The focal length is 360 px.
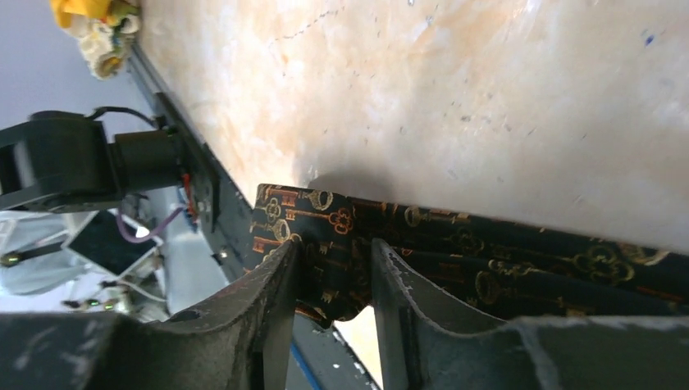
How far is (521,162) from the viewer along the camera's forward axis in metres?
0.104

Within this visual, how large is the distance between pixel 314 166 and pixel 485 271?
0.110 m

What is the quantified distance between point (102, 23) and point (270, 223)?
1.414ft

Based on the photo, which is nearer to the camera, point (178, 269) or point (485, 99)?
point (485, 99)

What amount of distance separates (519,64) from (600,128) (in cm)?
2.7

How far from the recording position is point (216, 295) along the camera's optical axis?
0.289 feet

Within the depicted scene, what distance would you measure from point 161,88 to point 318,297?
41.6 cm

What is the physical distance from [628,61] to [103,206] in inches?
15.55

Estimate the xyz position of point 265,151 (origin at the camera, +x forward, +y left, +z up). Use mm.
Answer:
(242, 54, 29)

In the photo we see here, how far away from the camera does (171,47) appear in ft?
1.221

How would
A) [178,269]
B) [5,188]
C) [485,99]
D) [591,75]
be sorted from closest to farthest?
[591,75] → [485,99] → [5,188] → [178,269]

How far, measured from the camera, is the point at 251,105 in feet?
0.800

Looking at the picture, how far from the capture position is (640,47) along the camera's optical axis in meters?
0.077

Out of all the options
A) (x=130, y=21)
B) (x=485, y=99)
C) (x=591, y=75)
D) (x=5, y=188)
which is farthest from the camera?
(x=130, y=21)

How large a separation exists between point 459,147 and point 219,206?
0.271m

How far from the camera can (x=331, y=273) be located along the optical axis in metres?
0.139

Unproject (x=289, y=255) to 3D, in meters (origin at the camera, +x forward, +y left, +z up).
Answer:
(0.122, 0.019, -0.021)

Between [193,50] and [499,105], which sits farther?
[193,50]

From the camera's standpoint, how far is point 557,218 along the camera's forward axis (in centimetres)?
9.9

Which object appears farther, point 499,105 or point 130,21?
point 130,21

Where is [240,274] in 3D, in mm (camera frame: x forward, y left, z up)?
(318, 93, -72)

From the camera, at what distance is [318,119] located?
0.598 feet

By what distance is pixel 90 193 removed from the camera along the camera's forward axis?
31.3 centimetres
